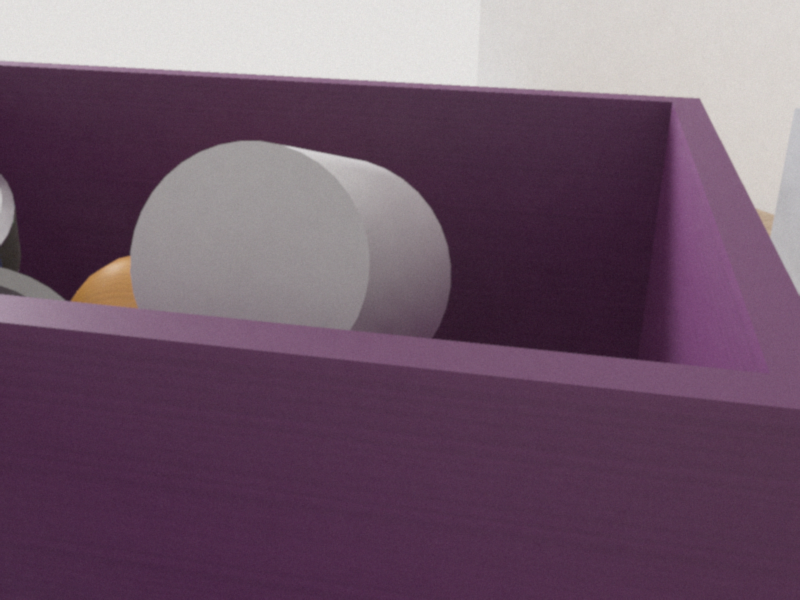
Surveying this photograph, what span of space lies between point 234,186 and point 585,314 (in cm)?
22.6

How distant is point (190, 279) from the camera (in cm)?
22.6

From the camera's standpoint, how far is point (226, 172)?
22.5 centimetres

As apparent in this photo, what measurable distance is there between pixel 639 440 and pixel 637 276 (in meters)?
0.258

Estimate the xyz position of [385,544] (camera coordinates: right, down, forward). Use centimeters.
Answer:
(-0.3, 4.5, 17.1)

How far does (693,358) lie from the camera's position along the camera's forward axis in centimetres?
24.4

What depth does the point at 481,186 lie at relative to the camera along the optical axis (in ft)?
1.304

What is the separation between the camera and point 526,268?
16.07 inches

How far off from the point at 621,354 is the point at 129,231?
238 mm

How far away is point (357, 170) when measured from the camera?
0.262 meters

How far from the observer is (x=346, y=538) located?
172mm

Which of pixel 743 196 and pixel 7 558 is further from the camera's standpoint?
pixel 743 196

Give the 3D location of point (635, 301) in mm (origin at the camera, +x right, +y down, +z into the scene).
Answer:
(104, 1, 404)

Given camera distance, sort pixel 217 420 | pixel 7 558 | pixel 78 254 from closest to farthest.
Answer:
pixel 217 420
pixel 7 558
pixel 78 254

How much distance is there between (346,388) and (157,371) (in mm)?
35

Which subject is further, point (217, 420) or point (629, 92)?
point (629, 92)

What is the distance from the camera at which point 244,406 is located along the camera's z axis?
16.5cm

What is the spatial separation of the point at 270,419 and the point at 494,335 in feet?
0.878

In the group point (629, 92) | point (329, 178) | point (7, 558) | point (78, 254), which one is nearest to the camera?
point (7, 558)

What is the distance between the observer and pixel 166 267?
0.227m

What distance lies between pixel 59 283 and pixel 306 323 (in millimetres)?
280

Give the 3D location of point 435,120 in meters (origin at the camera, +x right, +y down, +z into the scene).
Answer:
(0.015, -0.076, 0.390)

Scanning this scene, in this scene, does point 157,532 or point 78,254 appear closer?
point 157,532
